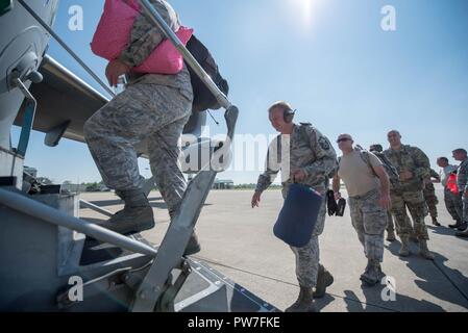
[request] Ranking the camouflage trousers at (140, 128) and the black backpack at (198, 84) by distance from the camera, which comes out farther?
[reply] The black backpack.
[request] is the man in grey t-shirt at (365, 202) thinner than 30 centimetres across
Write 1 for yes and 0 for no.
[reply] 0
[request] Tell me which of the tan combat boot at (131, 213) and the man in grey t-shirt at (365, 202) sits nearer to the lens.
[reply] The tan combat boot.
[request] How long is the man in grey t-shirt at (365, 202) in actual size? Roughly is fine.
[reply] Around 171 centimetres.
[request] Work out how long the black backpack at (198, 84) is. Roughly is fine.
[reply] Around 55 centimetres.
